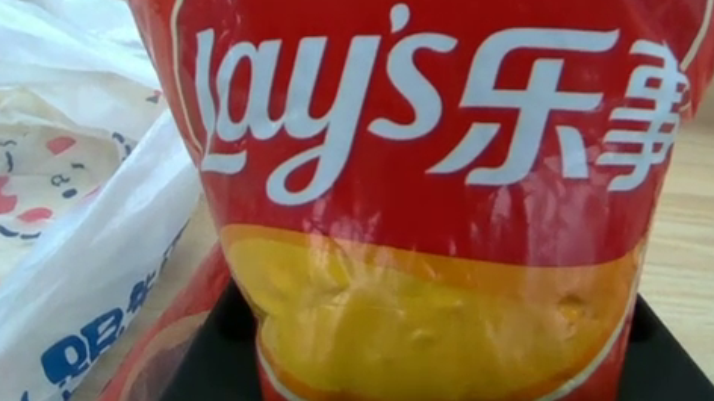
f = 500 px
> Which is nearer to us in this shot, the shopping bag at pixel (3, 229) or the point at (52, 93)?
The shopping bag at pixel (3, 229).
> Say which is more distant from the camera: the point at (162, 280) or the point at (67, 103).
The point at (67, 103).
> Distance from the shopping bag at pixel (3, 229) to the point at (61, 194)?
Roughly 1.4 inches.
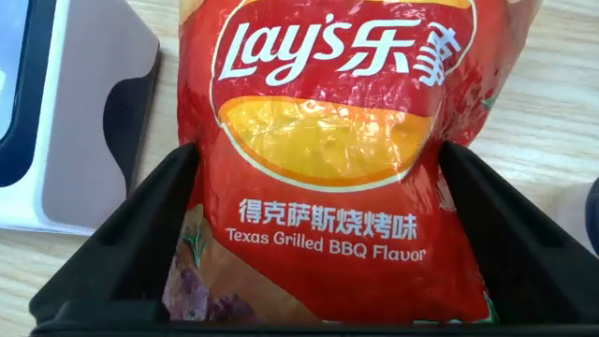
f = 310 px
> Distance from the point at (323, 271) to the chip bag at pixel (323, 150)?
Roughly 1.3 inches.
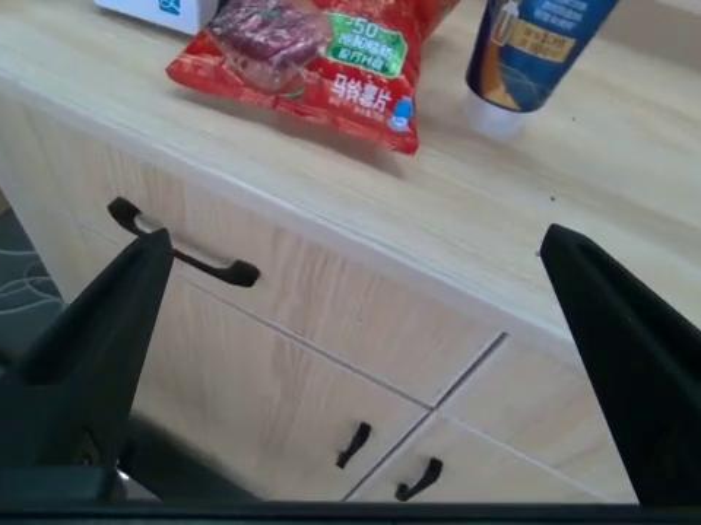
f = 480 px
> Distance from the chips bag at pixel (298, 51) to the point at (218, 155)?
Roughly 3.3 inches.
